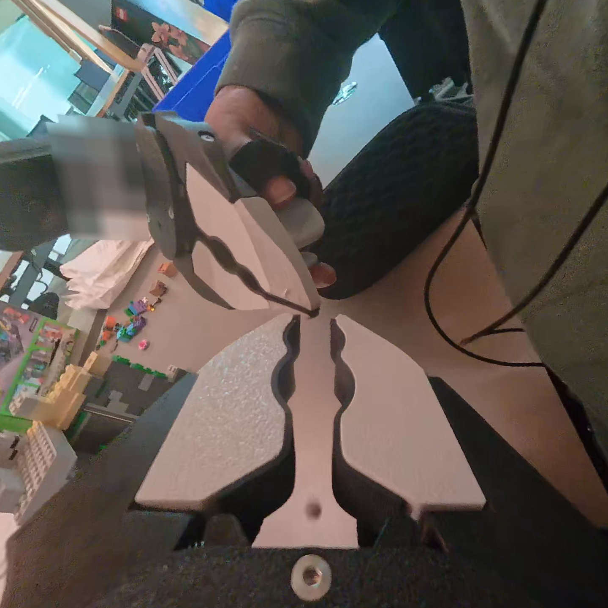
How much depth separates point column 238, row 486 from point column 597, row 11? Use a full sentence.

Along the viewing axis, point column 597, row 11 lies beyond point column 238, row 486 by 2.6 centimeters.

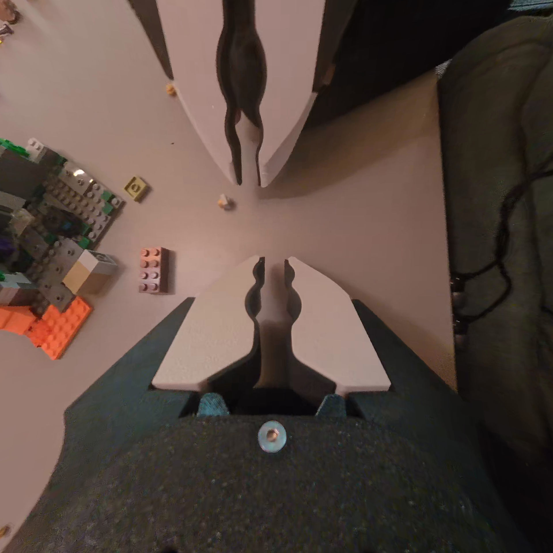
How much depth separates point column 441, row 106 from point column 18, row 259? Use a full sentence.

Along the viewing axis, point column 18, row 259 lies beyond point column 441, row 106 by 4.7 centimeters.

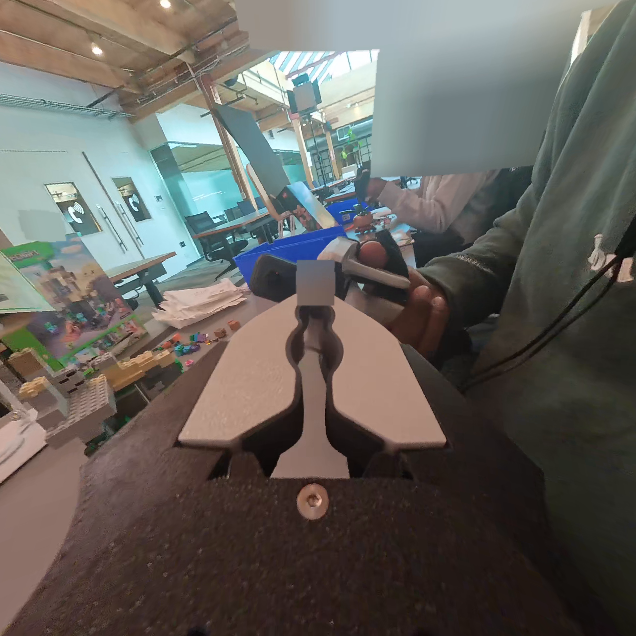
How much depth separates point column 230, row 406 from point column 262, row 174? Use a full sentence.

Along the viewing axis, point column 262, row 174 lies beyond point column 230, row 406 by 101.6 centimeters.

